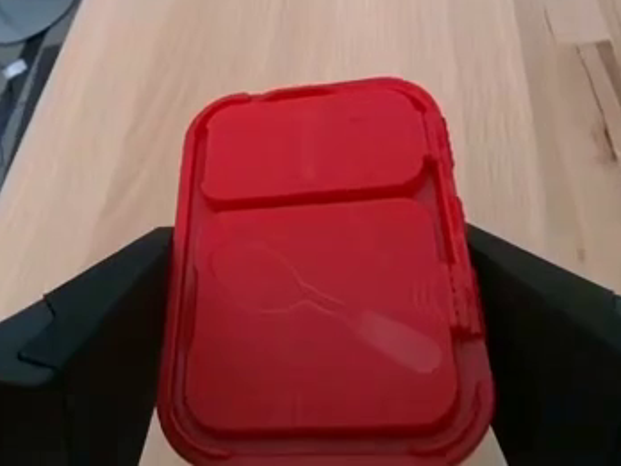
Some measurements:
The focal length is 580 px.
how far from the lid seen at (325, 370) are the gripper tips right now 33 mm.
